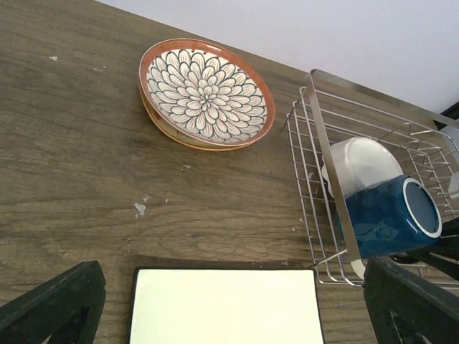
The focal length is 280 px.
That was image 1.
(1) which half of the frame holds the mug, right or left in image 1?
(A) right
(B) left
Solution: A
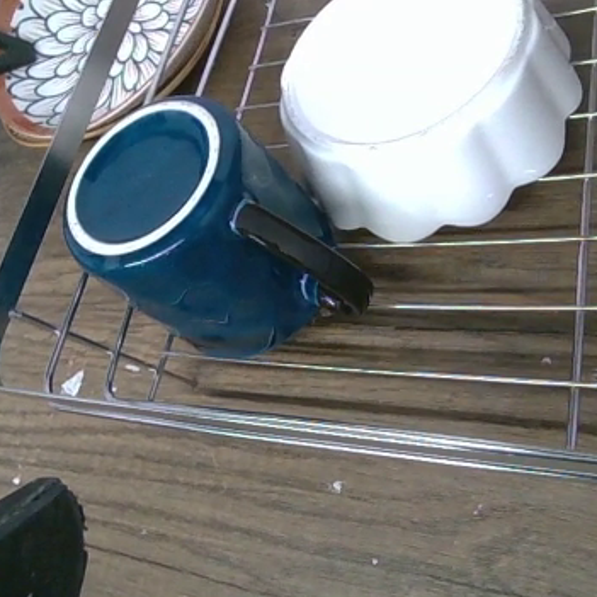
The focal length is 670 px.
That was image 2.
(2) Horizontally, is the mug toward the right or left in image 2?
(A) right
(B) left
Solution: B
